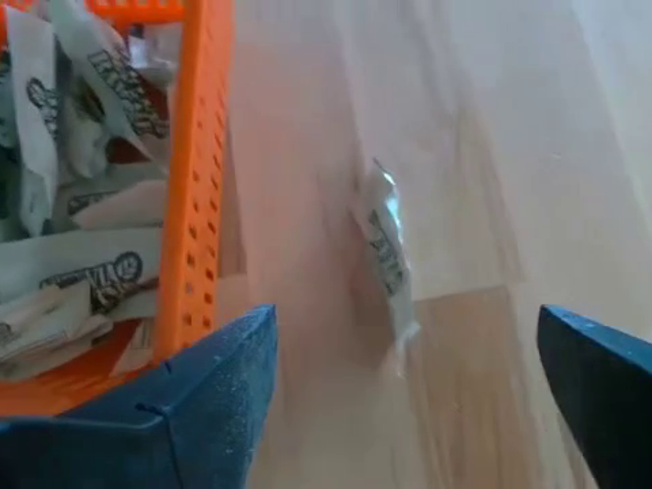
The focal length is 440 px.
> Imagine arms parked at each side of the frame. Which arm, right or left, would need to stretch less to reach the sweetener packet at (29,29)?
Left
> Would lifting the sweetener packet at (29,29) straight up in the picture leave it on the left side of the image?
Yes
